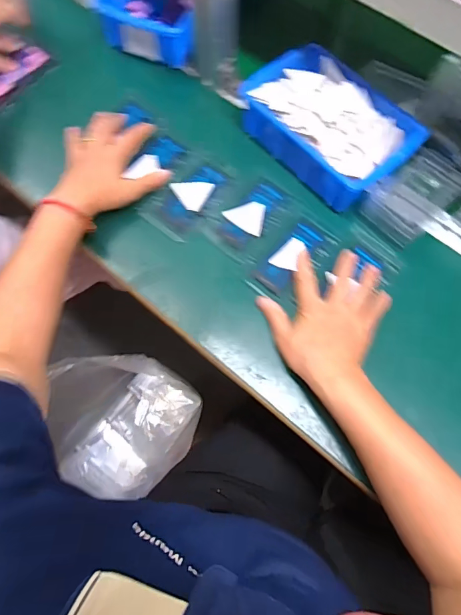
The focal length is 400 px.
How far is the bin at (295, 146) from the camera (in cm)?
52.0
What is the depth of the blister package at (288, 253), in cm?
49.2
